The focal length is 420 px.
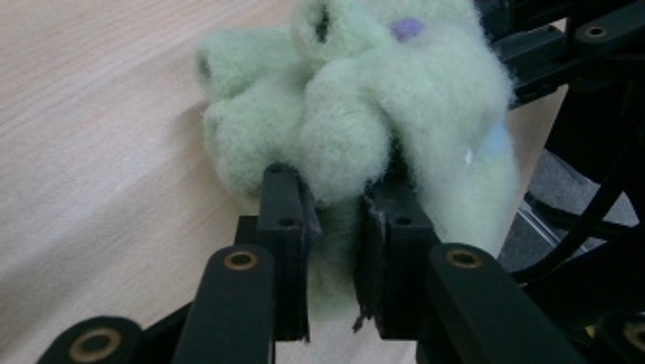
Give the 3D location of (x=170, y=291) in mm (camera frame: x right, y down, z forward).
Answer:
(-40, 29, 108)

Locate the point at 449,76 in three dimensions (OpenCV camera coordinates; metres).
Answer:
(0.025, -0.021, 0.083)

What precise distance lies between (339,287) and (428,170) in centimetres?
3.1

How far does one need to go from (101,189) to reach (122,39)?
5.2 centimetres

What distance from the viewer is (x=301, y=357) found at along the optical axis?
0.119 metres

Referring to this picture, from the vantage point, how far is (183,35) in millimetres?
141

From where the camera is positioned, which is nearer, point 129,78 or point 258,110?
point 258,110

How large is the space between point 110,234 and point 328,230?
6.0cm

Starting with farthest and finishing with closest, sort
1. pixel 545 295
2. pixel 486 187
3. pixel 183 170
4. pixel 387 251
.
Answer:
pixel 545 295, pixel 183 170, pixel 486 187, pixel 387 251

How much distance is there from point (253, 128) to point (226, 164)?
1.1 cm

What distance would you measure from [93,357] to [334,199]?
0.160 ft

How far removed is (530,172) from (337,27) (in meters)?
0.156

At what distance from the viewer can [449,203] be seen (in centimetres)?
9.4

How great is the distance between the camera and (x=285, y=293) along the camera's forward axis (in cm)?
7.4

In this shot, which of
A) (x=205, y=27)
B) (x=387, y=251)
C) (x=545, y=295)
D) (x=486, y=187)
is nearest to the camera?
(x=387, y=251)

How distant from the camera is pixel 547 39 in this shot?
130 millimetres

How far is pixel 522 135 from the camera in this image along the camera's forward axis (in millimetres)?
212

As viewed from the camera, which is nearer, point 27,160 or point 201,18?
point 27,160

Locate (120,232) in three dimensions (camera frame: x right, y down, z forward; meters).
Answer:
(-0.054, 0.013, 0.107)

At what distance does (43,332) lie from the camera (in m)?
0.092

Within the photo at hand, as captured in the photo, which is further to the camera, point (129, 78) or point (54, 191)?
point (129, 78)

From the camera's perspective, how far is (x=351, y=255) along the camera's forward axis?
8.9 centimetres

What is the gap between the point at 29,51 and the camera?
0.370 ft
